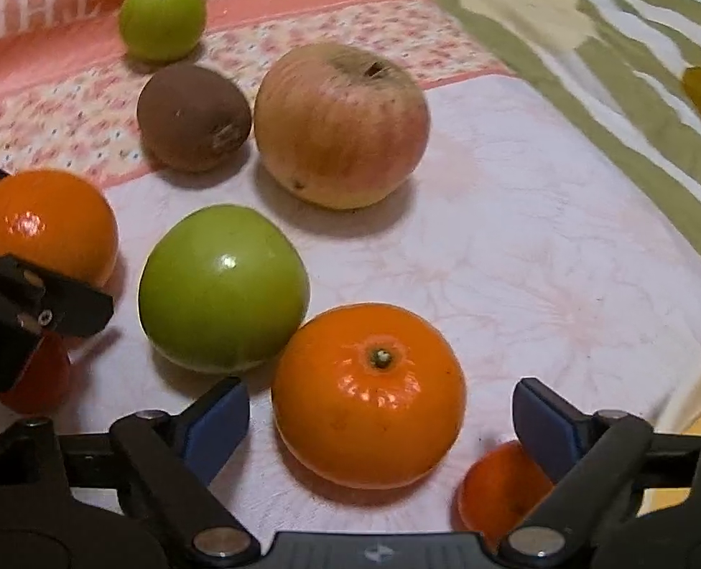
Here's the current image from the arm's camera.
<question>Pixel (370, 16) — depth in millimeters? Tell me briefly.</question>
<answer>Roughly 339 mm.</answer>
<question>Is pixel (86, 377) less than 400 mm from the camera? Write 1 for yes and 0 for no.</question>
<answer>1</answer>
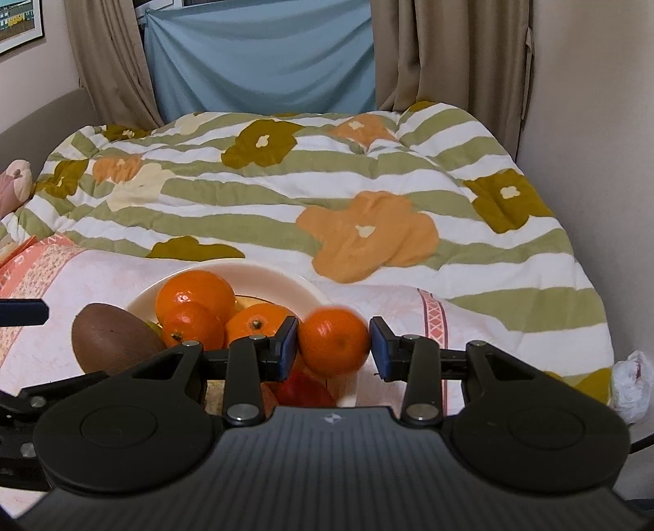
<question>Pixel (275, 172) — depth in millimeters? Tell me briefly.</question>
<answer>Roughly 745 mm.</answer>
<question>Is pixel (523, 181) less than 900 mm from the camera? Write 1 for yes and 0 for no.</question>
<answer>1</answer>
